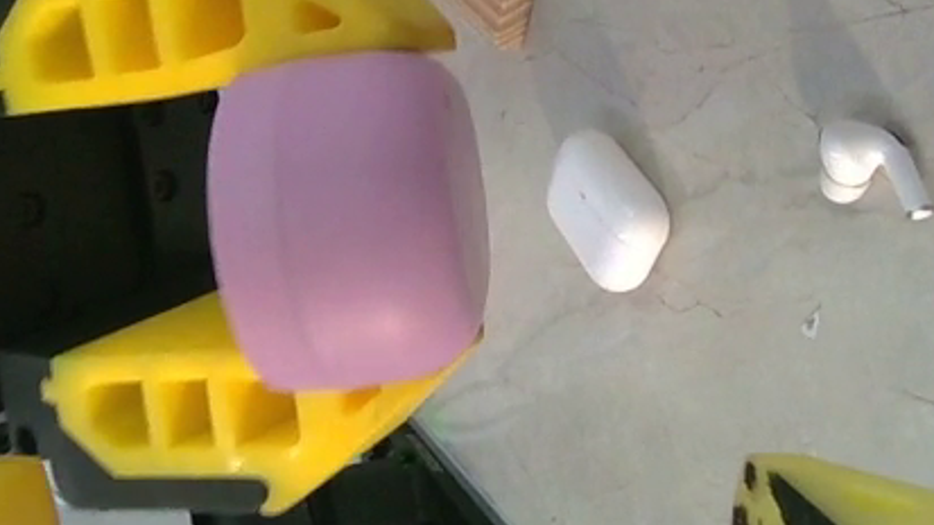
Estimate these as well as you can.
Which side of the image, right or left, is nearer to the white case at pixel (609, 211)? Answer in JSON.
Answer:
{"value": "right"}
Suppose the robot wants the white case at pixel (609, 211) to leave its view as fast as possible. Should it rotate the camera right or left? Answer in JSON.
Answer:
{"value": "left"}
